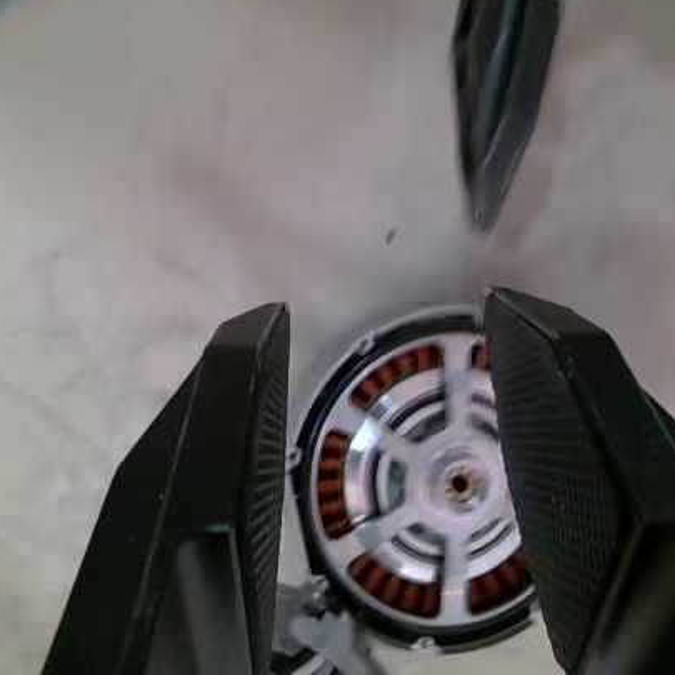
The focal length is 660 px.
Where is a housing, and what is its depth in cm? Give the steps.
Location: (414, 492)
Opposite edges: (374, 332), (432, 643)
Span in the image = √((432 − 374)² + (643 − 332)²) = 316 px
Physical span ≈ 8.8 cm
Distance from the camera = focal length × physical span ÷ span in the image = 660 × 8.8 ÷ 316 = 18.4 cm
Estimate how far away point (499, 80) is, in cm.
13.9
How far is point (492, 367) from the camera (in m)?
0.10
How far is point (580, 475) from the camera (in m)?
0.07
